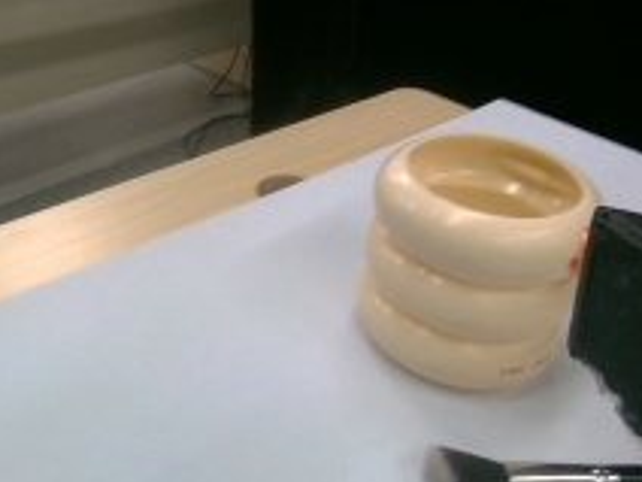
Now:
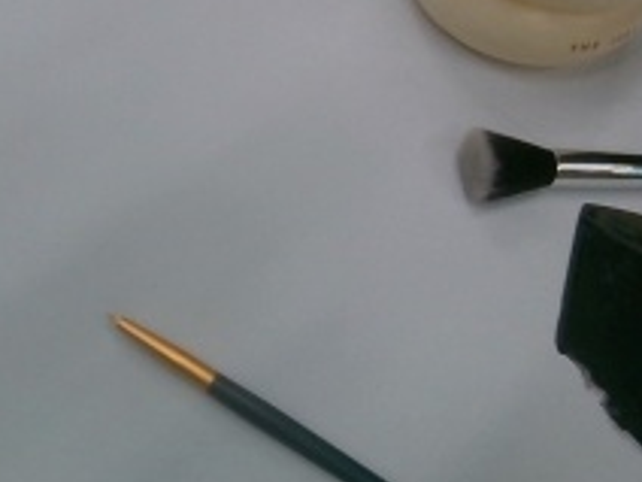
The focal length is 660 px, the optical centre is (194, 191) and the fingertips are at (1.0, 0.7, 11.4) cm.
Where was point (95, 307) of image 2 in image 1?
out of view
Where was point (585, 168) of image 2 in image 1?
[536, 479]
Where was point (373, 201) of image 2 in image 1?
out of view
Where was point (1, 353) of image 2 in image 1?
out of view
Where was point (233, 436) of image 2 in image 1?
out of view
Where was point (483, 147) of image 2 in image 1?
[440, 462]
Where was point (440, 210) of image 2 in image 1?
out of view
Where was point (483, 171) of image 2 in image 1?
out of view
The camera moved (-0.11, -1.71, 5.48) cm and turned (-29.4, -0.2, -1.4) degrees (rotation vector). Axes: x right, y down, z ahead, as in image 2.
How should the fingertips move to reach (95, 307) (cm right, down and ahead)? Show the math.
Match in image 1: out of view, so can't triangulate
Depth by eye ≈ 21.8 cm
Right of the camera = (x − centre x) × depth / focal length = (95 − 194) × 21.8 / 660 = -3.3 cm
Down from the camera = (y − centre y) × depth / focal length = (307 − 191) × 21.8 / 660 = 3.8 cm
From the fingertips = (right, down, depth) − fingertips = (-3.3, 3.8, 21.8) − (1.0, 0.7, 11.4) = (-4.3, 3.1, 10.4) cm
Between the fingers? no
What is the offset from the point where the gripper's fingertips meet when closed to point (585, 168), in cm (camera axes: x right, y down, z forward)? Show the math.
Match in image 1: (536, 479)
Lens distortion: small
With the camera's turn undone = (536, 479) rotated by (29.4, 0.2, 1.4) degrees = (508, 131)
Shift in x = 508 − 585 = -77 px
Pixels from centre = 508 − 194 = 314 px
Depth = (focal length × move right − pixels from centre × move ahead) / shift = (660 × (-0.11) − 314 × 5.48) / (-77) = (-72.6 − 1720.72) / (-77) = -1793.32 / (-77) = 23.3 cm
Right of the camera ≈ 14.0 cm
Down from the camera ≈ -0.8 cm
From the fingertips = (right, down, depth) − fingertips = (14.0, -0.8, 23.3) − (1.0, 0.7, 11.4) = (13.0, -1.5, 11.9) cm
Between the fingers? no
